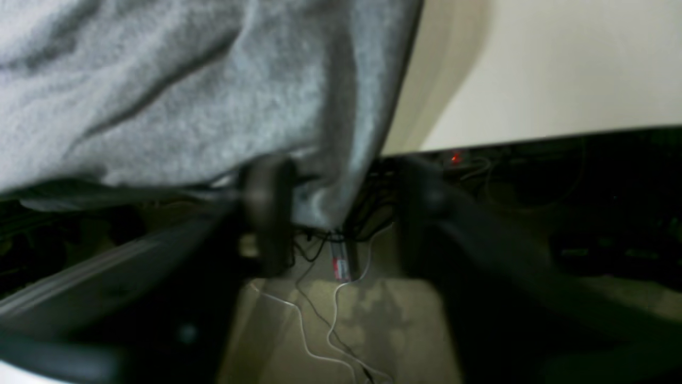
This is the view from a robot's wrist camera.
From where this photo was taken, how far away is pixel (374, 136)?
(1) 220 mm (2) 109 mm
2
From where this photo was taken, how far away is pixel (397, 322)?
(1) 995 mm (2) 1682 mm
1
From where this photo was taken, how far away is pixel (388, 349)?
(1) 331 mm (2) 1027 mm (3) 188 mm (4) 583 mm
2
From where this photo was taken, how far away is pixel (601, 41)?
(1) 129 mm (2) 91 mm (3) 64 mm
2
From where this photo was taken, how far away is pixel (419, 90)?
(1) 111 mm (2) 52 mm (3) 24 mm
1
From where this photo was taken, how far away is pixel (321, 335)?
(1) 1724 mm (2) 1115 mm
2
